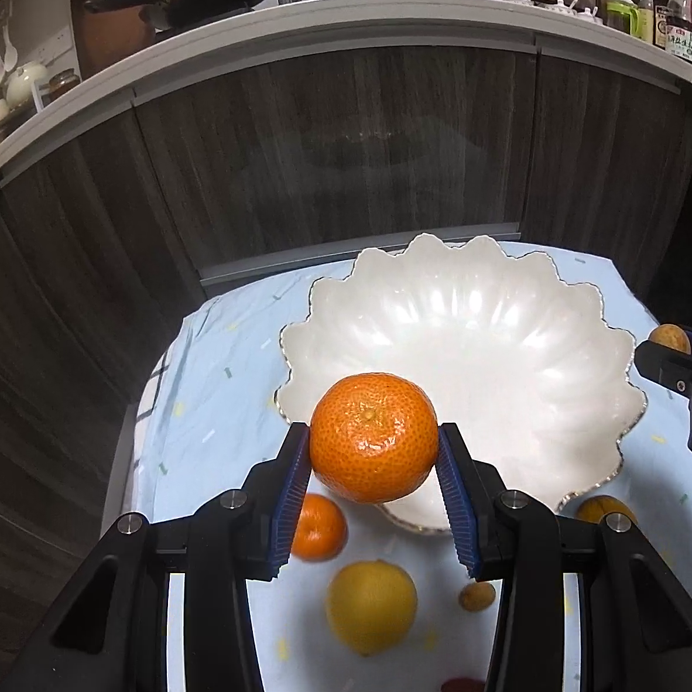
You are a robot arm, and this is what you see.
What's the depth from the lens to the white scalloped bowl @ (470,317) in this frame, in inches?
Maybe 13.9 in.
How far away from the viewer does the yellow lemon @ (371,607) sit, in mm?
156 mm from the camera.
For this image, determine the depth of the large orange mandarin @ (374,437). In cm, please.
Its depth is about 10.3 cm.
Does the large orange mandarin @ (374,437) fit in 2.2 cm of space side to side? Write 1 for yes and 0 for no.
0
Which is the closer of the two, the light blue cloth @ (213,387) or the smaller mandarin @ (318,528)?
It's the smaller mandarin.
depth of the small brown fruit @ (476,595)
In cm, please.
The depth is 17.9 cm.
